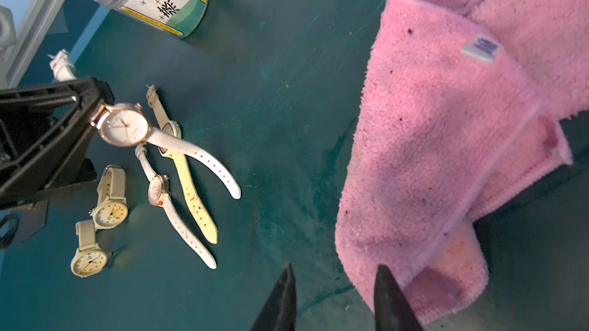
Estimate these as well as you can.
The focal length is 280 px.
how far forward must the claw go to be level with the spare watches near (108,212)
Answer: ~0.186m
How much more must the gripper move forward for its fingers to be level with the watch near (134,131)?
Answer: ~0.109m
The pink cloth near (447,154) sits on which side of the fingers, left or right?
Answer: right
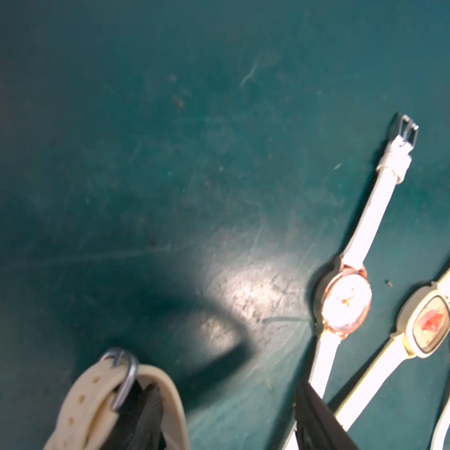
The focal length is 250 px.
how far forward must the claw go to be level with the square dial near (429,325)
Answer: ~0.044m
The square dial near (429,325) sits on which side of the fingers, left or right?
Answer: right
